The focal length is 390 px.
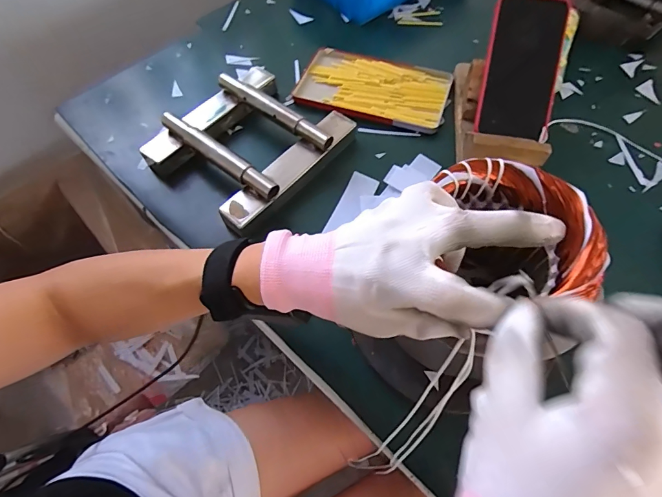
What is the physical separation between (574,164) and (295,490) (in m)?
0.533

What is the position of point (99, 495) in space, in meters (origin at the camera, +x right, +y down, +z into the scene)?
(-0.238, 0.253, 0.398)

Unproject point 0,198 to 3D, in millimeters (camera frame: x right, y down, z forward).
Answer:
(-696, -106, 818)

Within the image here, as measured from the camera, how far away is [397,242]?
0.740 feet

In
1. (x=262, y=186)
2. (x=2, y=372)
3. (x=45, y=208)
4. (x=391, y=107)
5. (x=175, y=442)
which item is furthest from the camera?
(x=45, y=208)

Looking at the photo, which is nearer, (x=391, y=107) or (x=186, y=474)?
(x=186, y=474)

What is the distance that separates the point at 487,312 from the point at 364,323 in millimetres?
80

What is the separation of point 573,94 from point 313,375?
498 millimetres

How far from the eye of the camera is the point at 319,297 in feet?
0.816

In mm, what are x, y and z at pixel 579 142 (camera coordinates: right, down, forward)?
(310, -133, 484)

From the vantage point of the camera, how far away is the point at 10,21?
103.4cm

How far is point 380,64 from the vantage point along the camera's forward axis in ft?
1.809

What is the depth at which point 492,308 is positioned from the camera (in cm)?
19.2

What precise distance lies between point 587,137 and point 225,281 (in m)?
0.479

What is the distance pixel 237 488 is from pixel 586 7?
2.681 ft

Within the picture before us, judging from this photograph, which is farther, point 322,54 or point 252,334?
point 252,334

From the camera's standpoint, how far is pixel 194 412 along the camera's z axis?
0.538 m

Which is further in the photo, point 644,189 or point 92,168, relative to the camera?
point 92,168

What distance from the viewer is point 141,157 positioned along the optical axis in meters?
0.474

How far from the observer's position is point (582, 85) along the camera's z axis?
0.533m

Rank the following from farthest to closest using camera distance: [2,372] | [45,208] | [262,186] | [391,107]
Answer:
[45,208], [391,107], [262,186], [2,372]

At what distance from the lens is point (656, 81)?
52.8 centimetres

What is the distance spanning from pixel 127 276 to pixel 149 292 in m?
0.028
